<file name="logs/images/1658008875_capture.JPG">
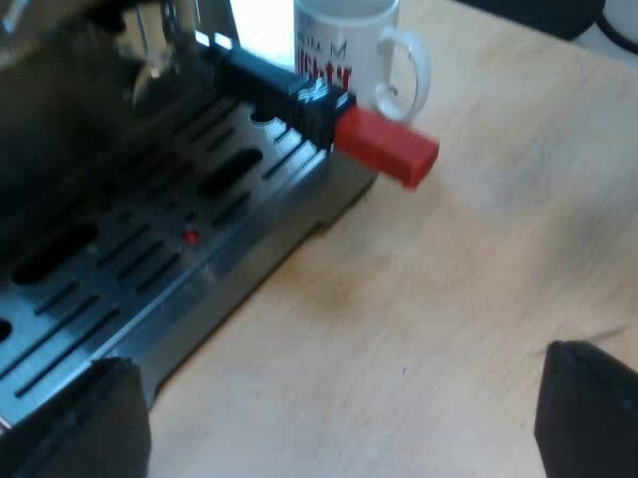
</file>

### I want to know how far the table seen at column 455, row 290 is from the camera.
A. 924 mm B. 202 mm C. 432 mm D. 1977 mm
C.

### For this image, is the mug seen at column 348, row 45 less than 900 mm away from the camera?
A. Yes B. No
A.

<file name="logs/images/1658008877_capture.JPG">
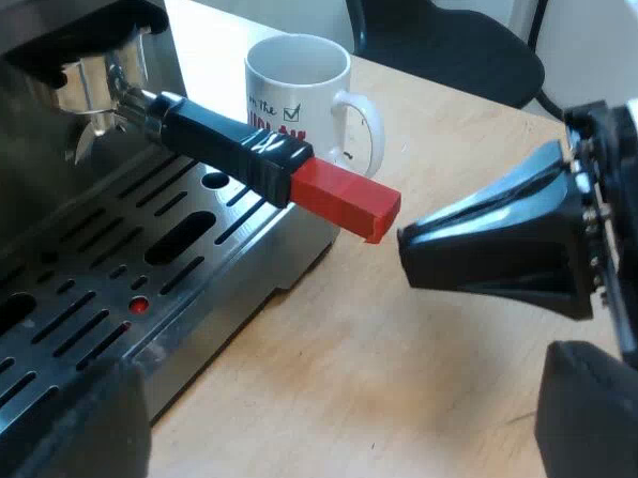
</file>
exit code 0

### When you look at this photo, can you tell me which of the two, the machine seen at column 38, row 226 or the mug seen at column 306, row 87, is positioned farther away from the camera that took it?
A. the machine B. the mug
B.

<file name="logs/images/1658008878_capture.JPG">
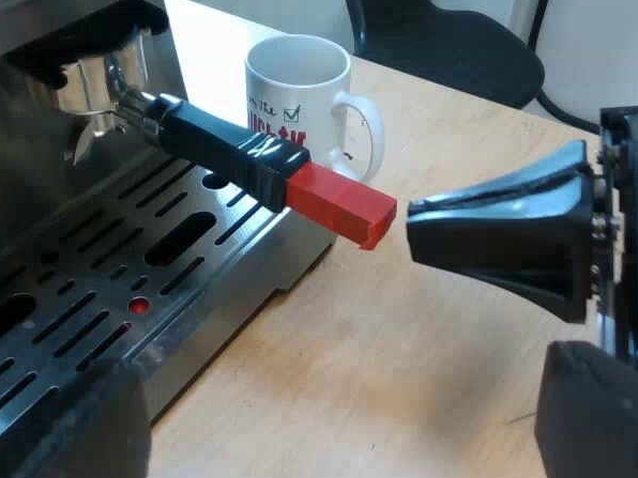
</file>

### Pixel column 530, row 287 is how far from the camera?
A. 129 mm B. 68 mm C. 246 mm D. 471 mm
C.

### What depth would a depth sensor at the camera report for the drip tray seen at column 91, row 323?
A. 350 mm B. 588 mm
A.

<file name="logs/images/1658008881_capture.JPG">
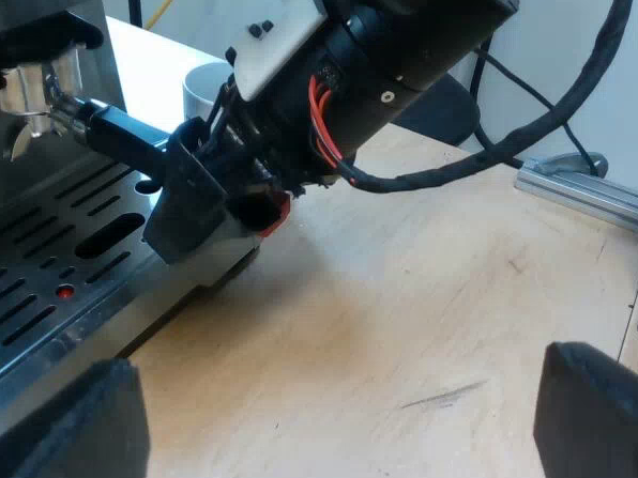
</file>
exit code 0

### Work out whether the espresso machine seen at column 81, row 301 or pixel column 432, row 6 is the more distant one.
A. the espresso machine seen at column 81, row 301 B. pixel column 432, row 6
A.

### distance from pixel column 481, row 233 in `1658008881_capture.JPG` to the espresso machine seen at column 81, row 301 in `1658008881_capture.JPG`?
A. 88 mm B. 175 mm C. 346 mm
C.

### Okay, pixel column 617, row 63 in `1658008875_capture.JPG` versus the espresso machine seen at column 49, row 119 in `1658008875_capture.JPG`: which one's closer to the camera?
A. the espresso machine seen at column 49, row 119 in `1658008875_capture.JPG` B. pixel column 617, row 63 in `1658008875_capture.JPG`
A.

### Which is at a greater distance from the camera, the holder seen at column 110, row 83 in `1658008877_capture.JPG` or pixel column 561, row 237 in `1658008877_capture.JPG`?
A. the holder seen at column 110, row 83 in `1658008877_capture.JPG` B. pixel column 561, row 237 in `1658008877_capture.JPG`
A.

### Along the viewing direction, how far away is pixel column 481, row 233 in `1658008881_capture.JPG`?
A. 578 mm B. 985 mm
A.

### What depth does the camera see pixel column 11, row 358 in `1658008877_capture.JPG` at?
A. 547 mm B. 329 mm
B.

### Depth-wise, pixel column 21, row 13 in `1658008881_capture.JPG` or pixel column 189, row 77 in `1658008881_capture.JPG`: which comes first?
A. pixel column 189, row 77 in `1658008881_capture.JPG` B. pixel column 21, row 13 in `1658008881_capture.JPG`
B.

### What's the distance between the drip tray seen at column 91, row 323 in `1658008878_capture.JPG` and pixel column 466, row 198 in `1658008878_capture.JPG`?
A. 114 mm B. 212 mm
B.

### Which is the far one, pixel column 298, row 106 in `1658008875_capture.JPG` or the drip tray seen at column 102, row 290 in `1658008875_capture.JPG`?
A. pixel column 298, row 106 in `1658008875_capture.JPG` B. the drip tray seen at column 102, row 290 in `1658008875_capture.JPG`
B.

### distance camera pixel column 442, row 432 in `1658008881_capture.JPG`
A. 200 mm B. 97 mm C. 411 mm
C.

